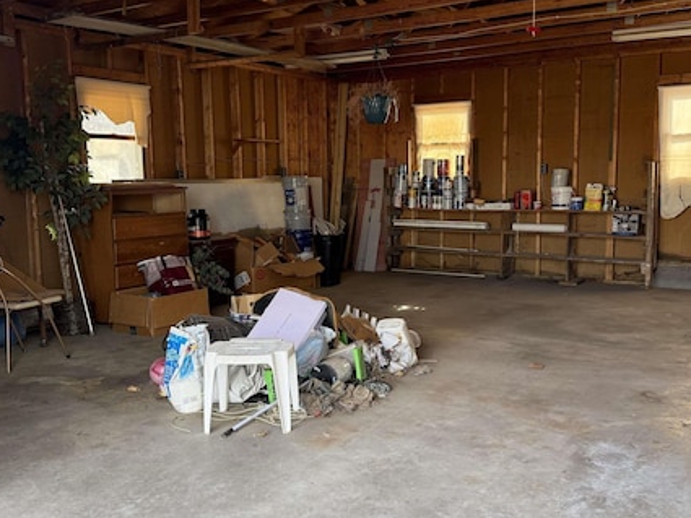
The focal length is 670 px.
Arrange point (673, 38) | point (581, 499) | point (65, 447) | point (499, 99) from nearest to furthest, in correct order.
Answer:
point (581, 499) → point (65, 447) → point (673, 38) → point (499, 99)

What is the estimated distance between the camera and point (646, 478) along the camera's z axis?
2.90m

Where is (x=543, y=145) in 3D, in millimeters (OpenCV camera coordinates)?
(2489, -1427, 8346)

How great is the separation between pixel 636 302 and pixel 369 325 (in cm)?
338

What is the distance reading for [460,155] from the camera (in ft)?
29.1

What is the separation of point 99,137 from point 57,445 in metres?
4.02

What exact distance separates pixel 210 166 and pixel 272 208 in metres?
0.93

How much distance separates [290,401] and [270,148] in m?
5.62

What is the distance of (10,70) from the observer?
6019 millimetres

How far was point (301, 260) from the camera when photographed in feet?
25.3

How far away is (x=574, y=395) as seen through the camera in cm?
400

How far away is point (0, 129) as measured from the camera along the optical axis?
5872 millimetres

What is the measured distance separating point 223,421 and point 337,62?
579cm

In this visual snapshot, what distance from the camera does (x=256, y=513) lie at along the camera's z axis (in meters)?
2.71

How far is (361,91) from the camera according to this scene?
9478mm

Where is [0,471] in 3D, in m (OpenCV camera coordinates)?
(-1.57, 0.97, 3.16)

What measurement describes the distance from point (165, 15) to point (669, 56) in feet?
18.0

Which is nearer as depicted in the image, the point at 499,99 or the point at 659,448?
the point at 659,448

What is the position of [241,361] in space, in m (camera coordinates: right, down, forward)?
(-0.53, 0.53, 3.50)

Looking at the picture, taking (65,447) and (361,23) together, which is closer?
(65,447)

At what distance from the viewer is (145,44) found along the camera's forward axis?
273 inches

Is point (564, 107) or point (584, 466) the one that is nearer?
point (584, 466)

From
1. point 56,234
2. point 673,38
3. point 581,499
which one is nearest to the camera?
point 581,499
